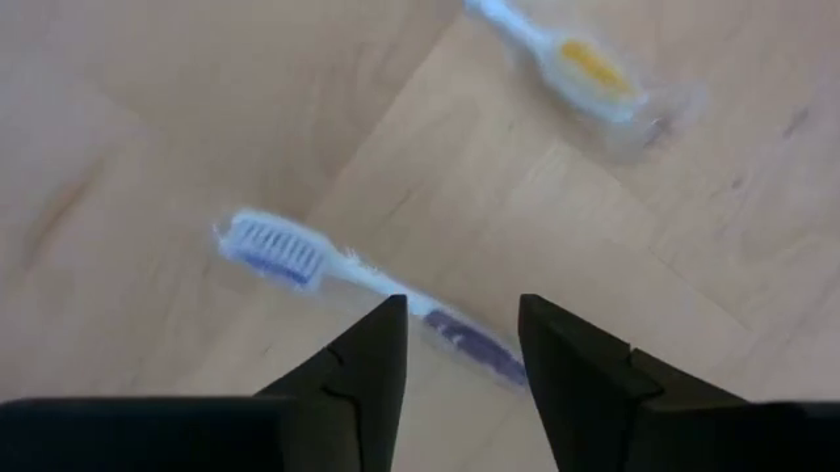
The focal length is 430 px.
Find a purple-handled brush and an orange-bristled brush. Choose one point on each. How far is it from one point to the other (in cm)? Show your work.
Purple-handled brush: pixel (355, 281), depth: about 13.9 cm
Orange-bristled brush: pixel (571, 59), depth: about 13.3 cm
Gap in the image plane: about 9.9 cm
Depth gap = 13.9 - 13.3 = 0.6 cm
Total distance = sqrt(gap in the image plane^2 + depth gap^2) = sqrt(9.9^2 + 0.6^2) = 9.9 cm
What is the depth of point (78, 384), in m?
0.14
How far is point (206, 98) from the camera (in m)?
0.13
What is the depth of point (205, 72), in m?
0.13
